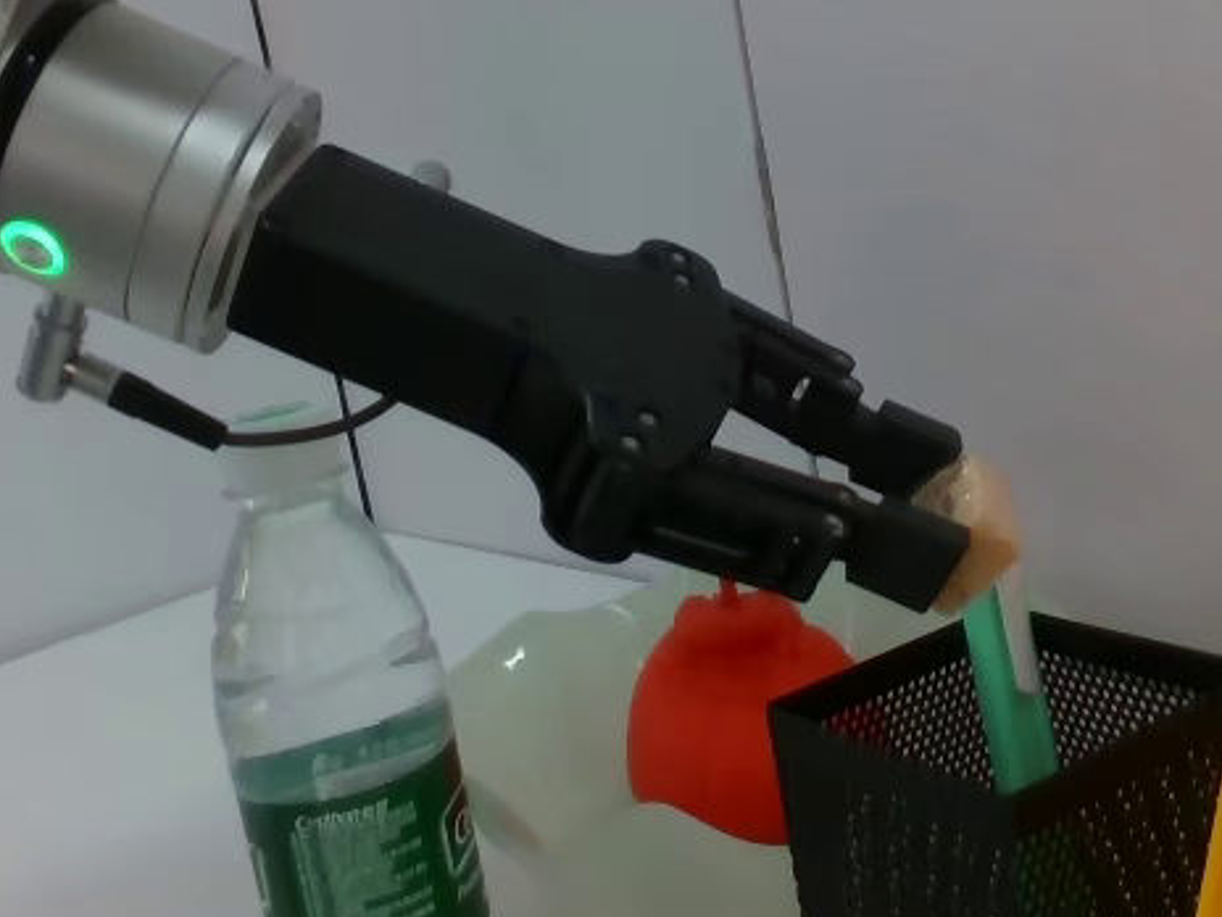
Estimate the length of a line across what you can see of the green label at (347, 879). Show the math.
Real size ≈ 5.7 cm
Edges: (261, 897), (478, 854)
Size in pixels = √((478 - 261)² + (897 - 854)²) = 221 px
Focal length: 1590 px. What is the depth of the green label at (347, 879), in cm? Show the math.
Depth = focal length · real size / size in pixels = 1590 · 5.7 / 221 = 41.0 cm
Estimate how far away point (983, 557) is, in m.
0.336
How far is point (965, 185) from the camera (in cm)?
57.7
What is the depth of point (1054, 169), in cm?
54.6
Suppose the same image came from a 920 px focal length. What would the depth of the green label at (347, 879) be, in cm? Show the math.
Depth = focal length · real size / size in pixels = 920 · 5.7 / 221 = 23.7 cm
